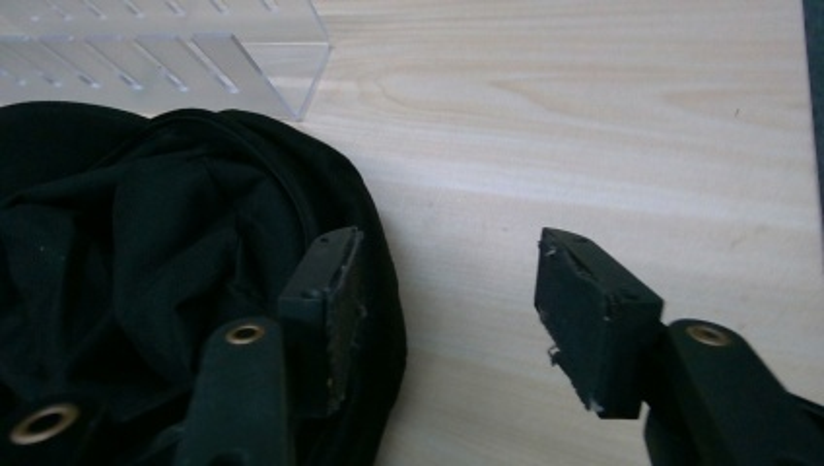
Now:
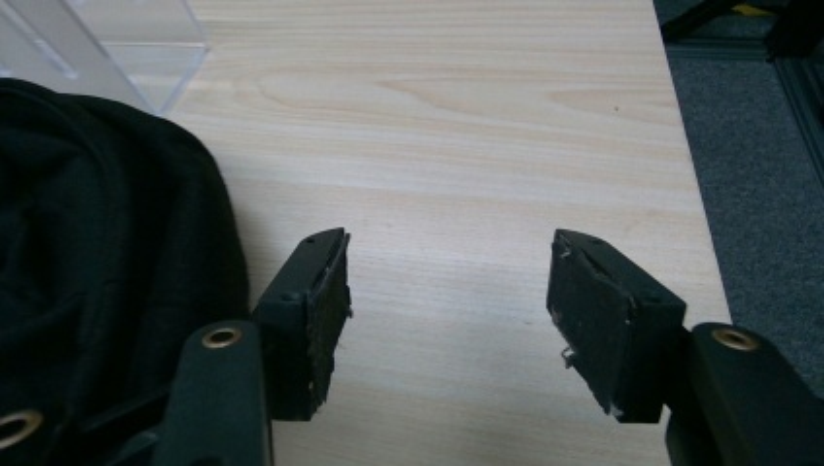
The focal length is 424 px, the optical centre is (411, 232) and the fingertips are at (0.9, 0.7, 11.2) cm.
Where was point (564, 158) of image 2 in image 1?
[675, 167]
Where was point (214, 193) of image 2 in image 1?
[367, 207]
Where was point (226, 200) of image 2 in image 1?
[374, 209]
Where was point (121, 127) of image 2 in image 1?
[293, 154]
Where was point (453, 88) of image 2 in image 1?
[565, 88]
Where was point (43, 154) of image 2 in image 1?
[241, 178]
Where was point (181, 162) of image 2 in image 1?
[345, 191]
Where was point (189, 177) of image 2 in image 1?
[353, 204]
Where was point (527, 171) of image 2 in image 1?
[636, 180]
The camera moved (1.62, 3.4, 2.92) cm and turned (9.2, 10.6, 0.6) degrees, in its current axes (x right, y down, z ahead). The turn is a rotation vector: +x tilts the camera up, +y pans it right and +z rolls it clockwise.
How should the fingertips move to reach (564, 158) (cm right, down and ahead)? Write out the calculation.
Match in image 1: (675, 167)
Lens distortion: small
Without the rotation = (675, 167) rotated by (-9.2, -10.6, -0.6) degrees = (574, 236)
Shift in y = 236 - 158 = 78 px
Pixels from centre = 236 - 232 = 4 px
Depth = (focal length · move down - pixels from centre · move ahead) / shift = (424 · 3.4 - 4 · 2.92) / 78 = (1441.6 - 11.68) / 78 = 1429.92 / 78 = 18.3 cm
Right of the camera = (x - centre x) · depth / focal length = (564 - 411) · 18.3 / 424 = 6.6 cm
Down from the camera = (y - centre y) · depth / focal length = (158 - 232) · 18.3 / 424 = -3.2 cm
From the fingertips = (right, down, depth) - fingertips = (6.6, -3.2, 18.3) - (0.9, 0.7, 11.2) = (5.7, -3.9, 7.1) cm
Between the fingers? no
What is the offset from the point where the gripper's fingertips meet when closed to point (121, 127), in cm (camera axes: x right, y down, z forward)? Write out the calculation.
Match in image 1: (293, 154)
Lens distortion: small
Without the rotation = (293, 154) rotated by (-9.2, -10.6, -0.6) degrees = (205, 222)
Shift in y = 222 - 127 = 95 px
Pixels from centre = 222 - 232 = -10 px
Depth = (focal length · move down - pixels from centre · move ahead) / shift = (424 · 3.4 - (-10) · 2.92) / 95 = (1441.6 - (-29.2)) / 95 = 1470.8 / 95 = 15.5 cm
Right of the camera = (x - centre x) · depth / focal length = (121 - 411) · 15.5 / 424 = -10.6 cm
Down from the camera = (y - centre y) · depth / focal length = (127 - 232) · 15.5 / 424 = -3.8 cm
From the fingertips = (right, down, depth) - fingertips = (-10.6, -3.8, 15.5) - (0.9, 0.7, 11.2) = (-11.5, -4.5, 4.3) cm
Between the fingers? no
